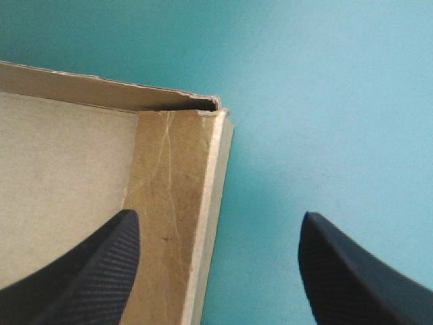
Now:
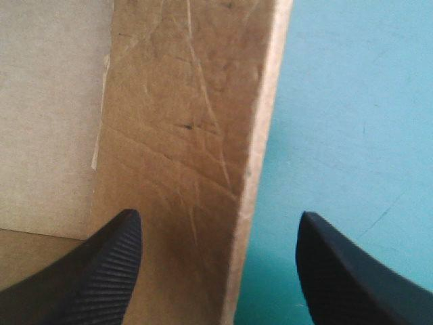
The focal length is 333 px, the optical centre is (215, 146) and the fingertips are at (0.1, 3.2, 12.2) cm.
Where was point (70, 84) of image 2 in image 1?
[103, 201]
